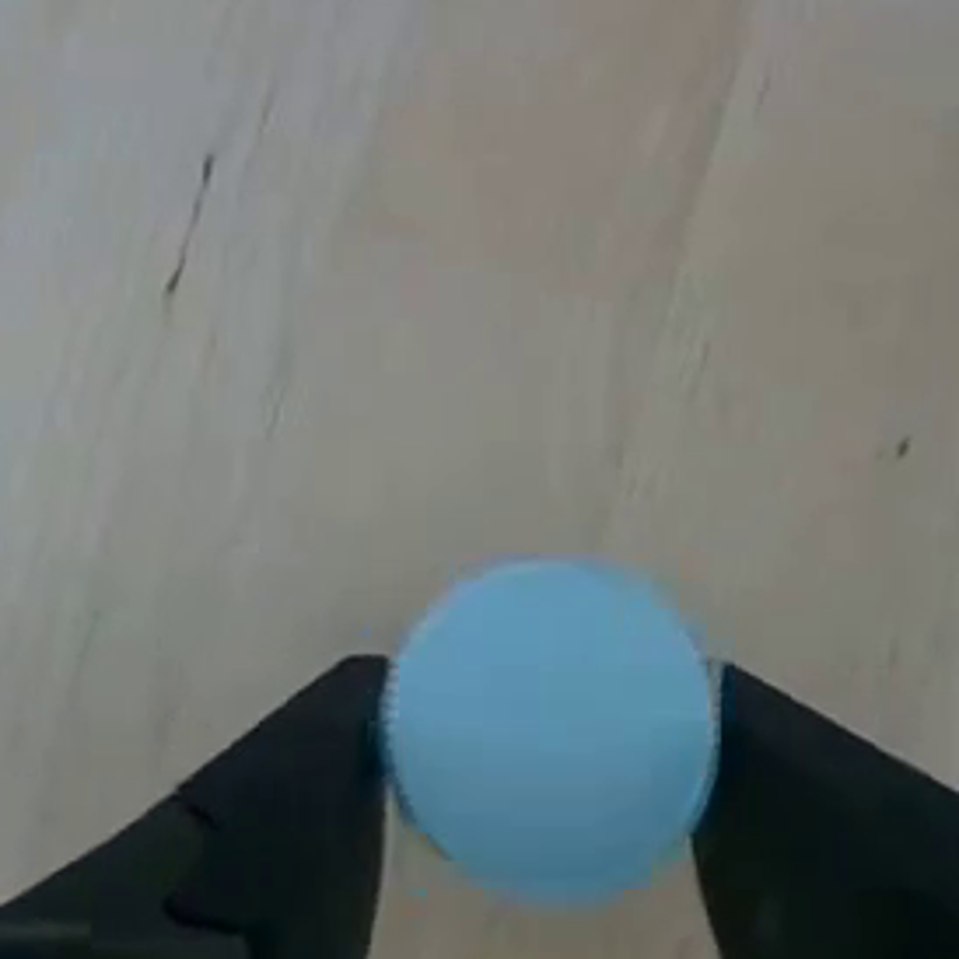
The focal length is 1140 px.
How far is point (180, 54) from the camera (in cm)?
16.2
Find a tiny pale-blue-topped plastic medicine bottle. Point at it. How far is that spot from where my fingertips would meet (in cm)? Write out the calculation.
Where the fingertips would meet: at (542, 721), depth ≈ 11.0 cm
Tiny pale-blue-topped plastic medicine bottle: at (554, 733), depth ≈ 9.2 cm
Ahead = object depth - fingertip depth = 9.2 - 11.0 = -1.8 cm
Right of the fingertips ≈ -0.1 cm
Down from the fingertips ≈ -0.2 cm
Distance = √(ahead² + right² + down²) = √((-1.8)² + (-0.1)² + (-0.2)²) = 1.8 cm
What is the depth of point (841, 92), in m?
0.161
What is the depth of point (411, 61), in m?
0.162
